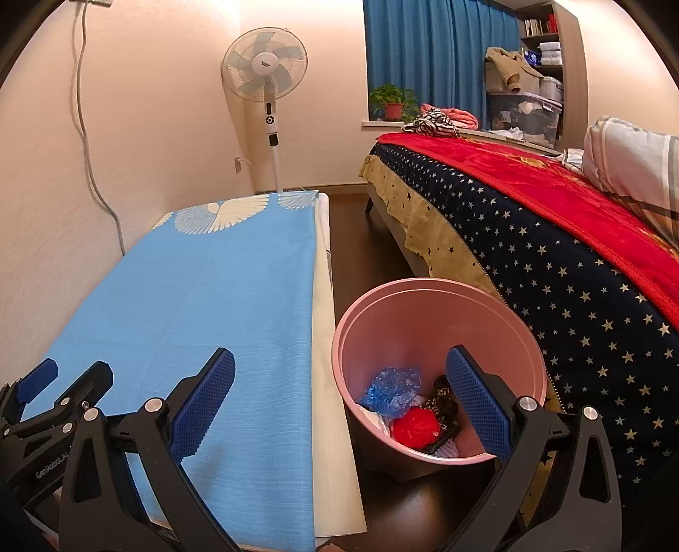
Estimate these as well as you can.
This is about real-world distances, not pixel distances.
As the crow flies, the spot at 467,162 to the spot at 225,148 is 114 cm.
As the crow flies, the spot at 362,229 to the spot at 328,169 is 58 cm.
As the crow flies, the spot at 165,293 to the spot at 418,249 is 54 cm.
The front-to-back separation from the spot at 225,148 back to the spot at 328,169 is 50 cm.
Between the spot at 362,229 and the spot at 165,293, the more distant from the lens is the spot at 362,229.
From where the picture was taken, the spot at 467,162 is about 44 cm away.
